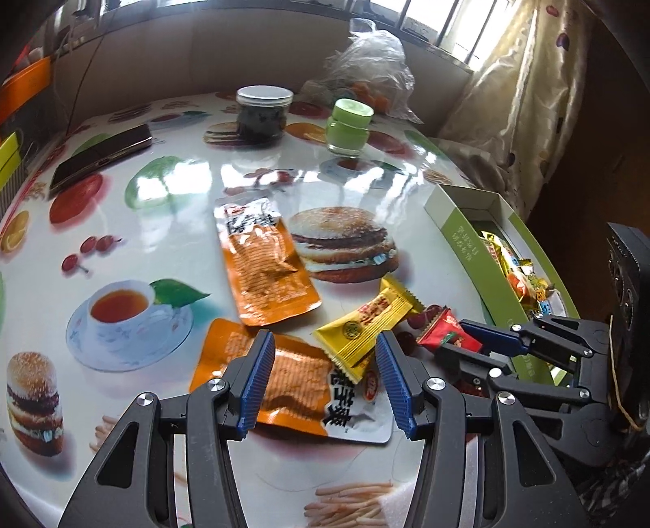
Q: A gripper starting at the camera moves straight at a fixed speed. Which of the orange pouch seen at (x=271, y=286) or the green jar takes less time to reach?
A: The orange pouch.
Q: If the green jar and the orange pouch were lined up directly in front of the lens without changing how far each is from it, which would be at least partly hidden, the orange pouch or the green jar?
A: The green jar.
